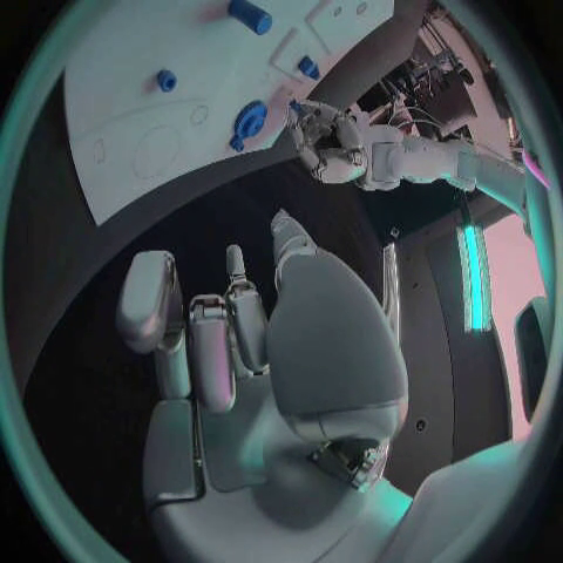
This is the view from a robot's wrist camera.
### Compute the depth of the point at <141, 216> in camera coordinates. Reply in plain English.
Approximately 189 mm.

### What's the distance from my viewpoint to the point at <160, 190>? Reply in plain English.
192 mm from the camera.

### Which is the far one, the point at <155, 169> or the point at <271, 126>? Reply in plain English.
The point at <271, 126> is further away.

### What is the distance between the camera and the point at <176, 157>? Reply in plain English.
Maybe 161 mm.

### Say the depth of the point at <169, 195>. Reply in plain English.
About 221 mm.

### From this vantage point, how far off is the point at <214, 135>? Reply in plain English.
It's about 184 mm away.

